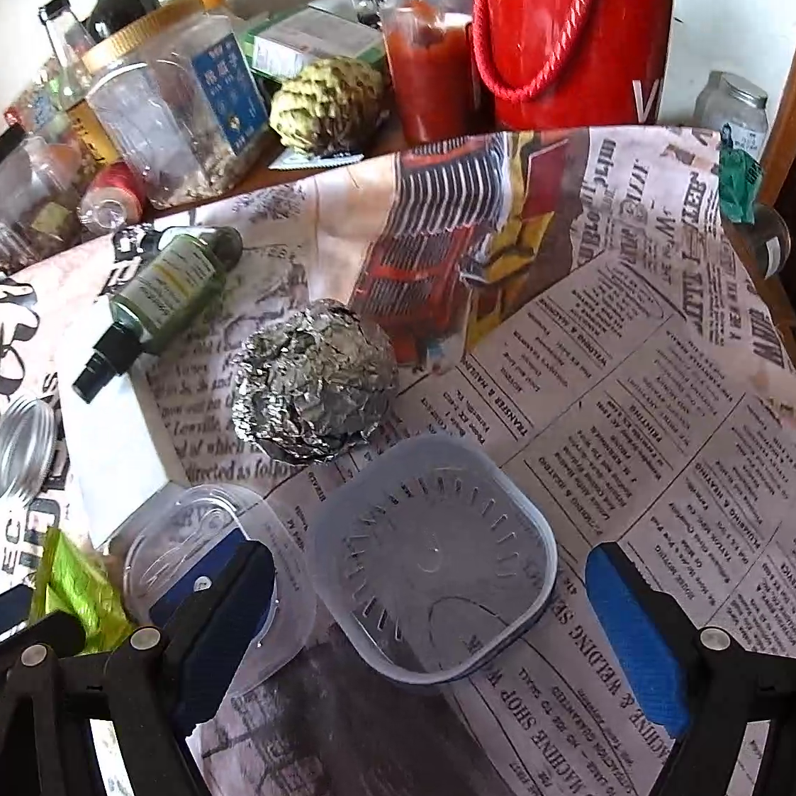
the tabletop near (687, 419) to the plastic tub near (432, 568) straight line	11.0 cm
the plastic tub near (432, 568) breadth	7.6 cm
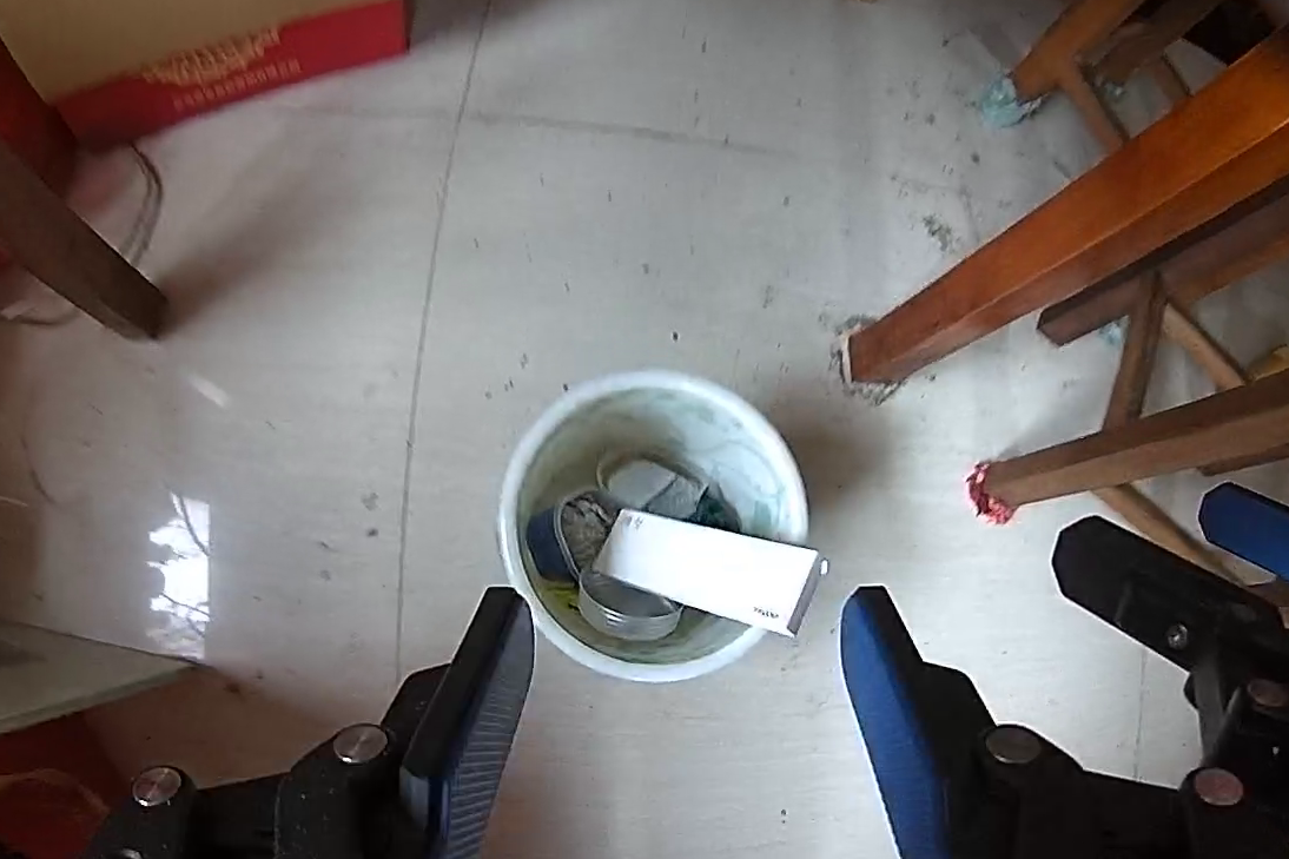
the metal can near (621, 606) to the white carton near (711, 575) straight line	7.4 cm
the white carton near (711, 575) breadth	4.6 cm
